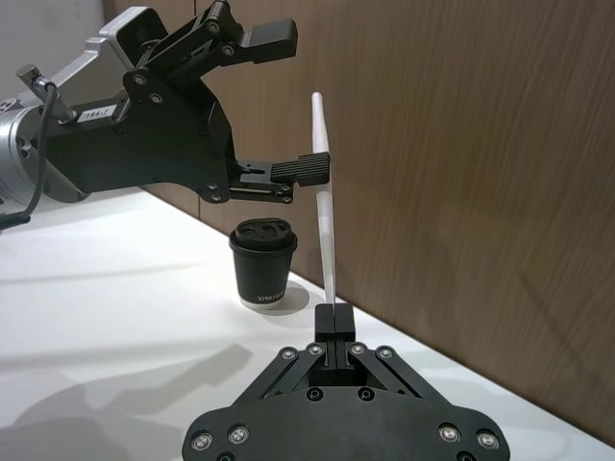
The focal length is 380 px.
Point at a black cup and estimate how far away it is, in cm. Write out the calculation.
Location: (262, 264)
Edges: (263, 218), (263, 303)
Span in the image = 303 - 218 = 85 px
True span ~ 11.3 cm
Distance from the camera = focal length * true span / span in the image = 380 * 11.3 / 85 = 50.5 cm
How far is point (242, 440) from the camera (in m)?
0.104
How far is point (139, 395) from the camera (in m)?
0.367
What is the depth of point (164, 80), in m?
0.167
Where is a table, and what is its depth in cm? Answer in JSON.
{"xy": [115, 288], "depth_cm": 52.0}
